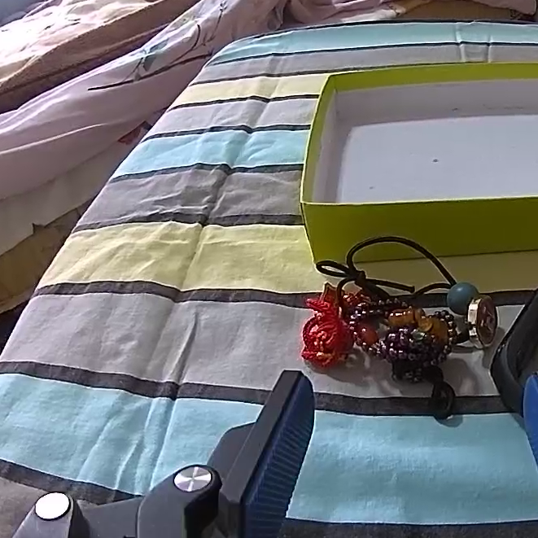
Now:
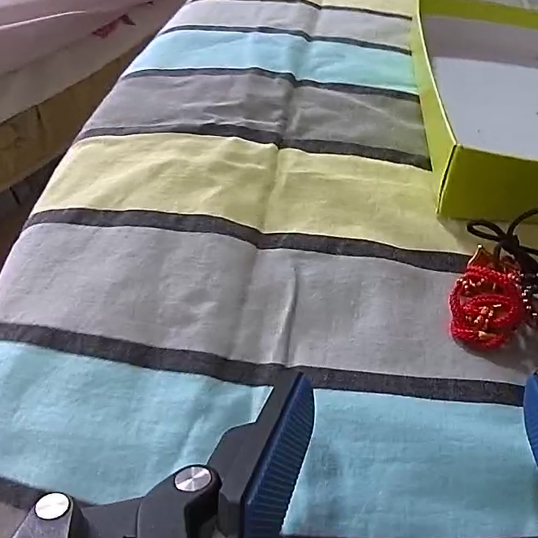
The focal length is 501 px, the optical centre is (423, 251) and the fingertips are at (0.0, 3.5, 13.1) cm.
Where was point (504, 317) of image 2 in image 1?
[331, 339]
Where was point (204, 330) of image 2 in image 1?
[127, 360]
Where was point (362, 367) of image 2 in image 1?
[228, 383]
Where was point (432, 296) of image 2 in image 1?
[295, 328]
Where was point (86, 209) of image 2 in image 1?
[66, 283]
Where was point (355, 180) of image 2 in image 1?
[253, 243]
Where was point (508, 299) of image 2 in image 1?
[337, 323]
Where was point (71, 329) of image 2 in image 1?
[46, 363]
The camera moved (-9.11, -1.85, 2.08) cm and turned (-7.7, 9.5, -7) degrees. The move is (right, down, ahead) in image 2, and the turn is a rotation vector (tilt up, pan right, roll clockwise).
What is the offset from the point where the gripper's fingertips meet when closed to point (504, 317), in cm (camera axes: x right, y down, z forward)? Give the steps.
Same point in image 1: (331, 339)
Lens distortion: small
Corrected for the turn = (331, 339) rotated by (7.7, -9.5, 7) degrees = (237, 256)
Parallax in x = 237 - 504 = -267 px
Pixels from centre = 237 - 423 = -186 px
Depth = (focal length * move right - pixels from centre * move ahead) / parallax = (501 * (-9.11) - (-186) * 2.08) / (-267) = (-4564.11 - (-386.88)) / (-267) = -4177.23 / (-267) = 15.6 cm
Right of the camera = (x - centre x) * depth / focal length = (504 - 423) * 15.6 / 501 = 2.5 cm
Down from the camera = (y - centre y) * depth / focal length = (317 - 251) * 15.6 / 501 = 2.1 cm
Offset = (right, down, depth) - fingertips = (2.5, 2.1, 15.6) - (0.0, 3.5, 13.1) = (2.5, -1.4, 2.5) cm
Between the fingers? no
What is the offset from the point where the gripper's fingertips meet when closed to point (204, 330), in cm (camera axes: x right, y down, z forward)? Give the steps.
Same point in image 1: (127, 360)
Lens distortion: too large to triangulate
Depth by eye ≈ 14.3 cm
Right of the camera ≈ -6.7 cm
Down from the camera ≈ 2.4 cm
Offset = (right, down, depth) - fingertips = (-6.7, 2.4, 14.3) - (0.0, 3.5, 13.1) = (-6.7, -1.1, 1.2) cm
Between the fingers? no
